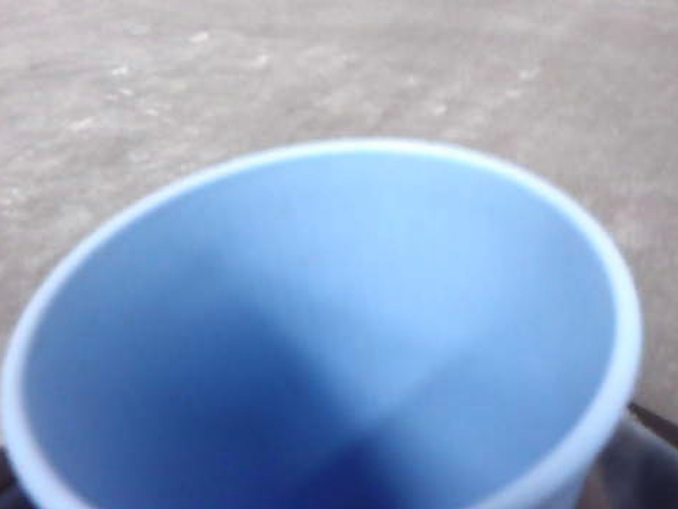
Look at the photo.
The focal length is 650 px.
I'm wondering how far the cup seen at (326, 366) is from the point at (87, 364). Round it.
2 inches
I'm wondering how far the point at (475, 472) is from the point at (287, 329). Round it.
2 inches
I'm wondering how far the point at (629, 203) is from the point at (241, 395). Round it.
8 inches
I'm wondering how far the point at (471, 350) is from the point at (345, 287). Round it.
1 inch
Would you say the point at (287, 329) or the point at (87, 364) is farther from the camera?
The point at (287, 329)
